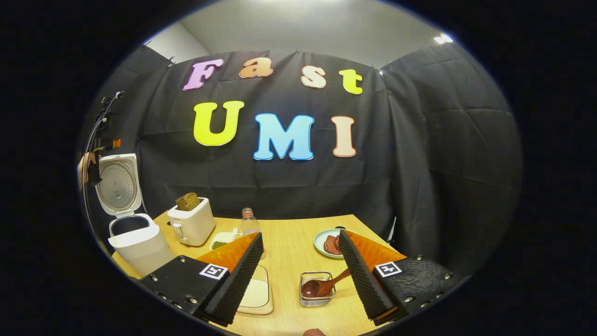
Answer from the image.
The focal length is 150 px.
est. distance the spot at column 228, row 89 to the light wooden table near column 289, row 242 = 98 centimetres
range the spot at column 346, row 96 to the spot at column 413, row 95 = 48 centimetres
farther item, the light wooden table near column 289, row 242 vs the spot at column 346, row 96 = the spot at column 346, row 96
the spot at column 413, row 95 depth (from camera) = 64 centimetres
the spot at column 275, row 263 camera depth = 39 centimetres
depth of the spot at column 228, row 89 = 71 centimetres
